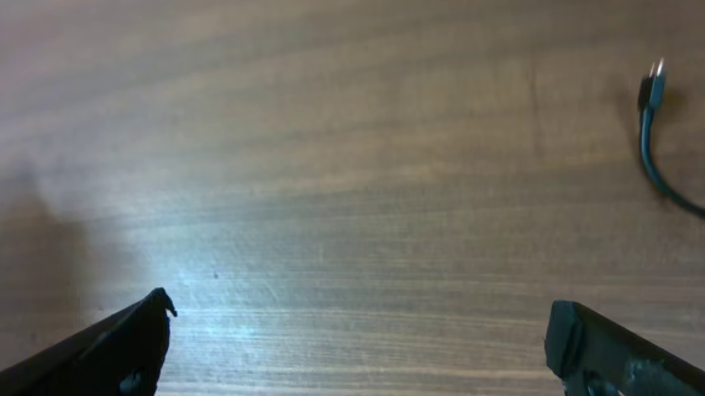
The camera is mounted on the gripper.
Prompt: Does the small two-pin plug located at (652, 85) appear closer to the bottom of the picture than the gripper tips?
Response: Nope

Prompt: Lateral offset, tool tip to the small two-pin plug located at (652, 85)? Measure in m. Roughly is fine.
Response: Right 0.18 meters

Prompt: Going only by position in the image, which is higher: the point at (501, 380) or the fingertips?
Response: The fingertips

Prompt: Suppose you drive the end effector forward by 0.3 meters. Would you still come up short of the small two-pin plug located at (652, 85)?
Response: Nope

